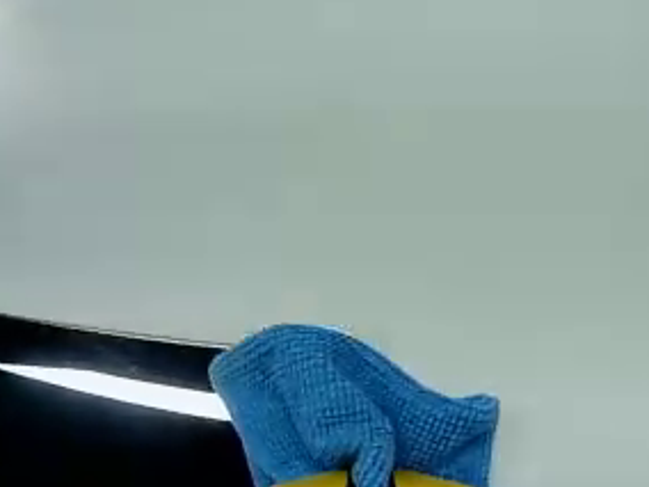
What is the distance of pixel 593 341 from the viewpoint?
0.13 meters

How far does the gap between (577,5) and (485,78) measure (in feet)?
0.32

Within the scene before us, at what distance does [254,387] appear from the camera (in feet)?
0.41

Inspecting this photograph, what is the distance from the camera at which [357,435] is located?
0.338ft

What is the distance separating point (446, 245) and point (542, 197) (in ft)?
0.14

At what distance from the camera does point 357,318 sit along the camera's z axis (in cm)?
15.4

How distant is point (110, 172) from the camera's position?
218mm

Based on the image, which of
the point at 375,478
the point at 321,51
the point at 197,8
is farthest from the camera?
the point at 197,8

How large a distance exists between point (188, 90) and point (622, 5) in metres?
0.26

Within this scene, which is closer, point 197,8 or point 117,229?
point 117,229

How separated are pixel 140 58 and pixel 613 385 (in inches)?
11.75

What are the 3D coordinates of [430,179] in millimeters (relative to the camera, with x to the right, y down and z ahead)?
(40, -24, 178)

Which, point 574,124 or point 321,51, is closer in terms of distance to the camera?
point 574,124

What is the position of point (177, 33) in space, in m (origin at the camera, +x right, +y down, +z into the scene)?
(-0.095, -0.135, 0.276)

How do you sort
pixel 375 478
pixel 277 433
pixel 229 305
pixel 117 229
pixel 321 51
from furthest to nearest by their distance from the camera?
pixel 321 51, pixel 117 229, pixel 229 305, pixel 277 433, pixel 375 478

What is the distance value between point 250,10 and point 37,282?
199mm

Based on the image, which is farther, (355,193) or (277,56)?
(277,56)

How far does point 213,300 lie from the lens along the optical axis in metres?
0.17

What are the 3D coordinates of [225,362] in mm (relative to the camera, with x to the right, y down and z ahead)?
(-28, 33, 131)

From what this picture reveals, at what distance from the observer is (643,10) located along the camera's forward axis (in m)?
0.21

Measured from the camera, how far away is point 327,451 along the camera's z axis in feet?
0.34

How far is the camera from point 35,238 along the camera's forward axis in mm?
207
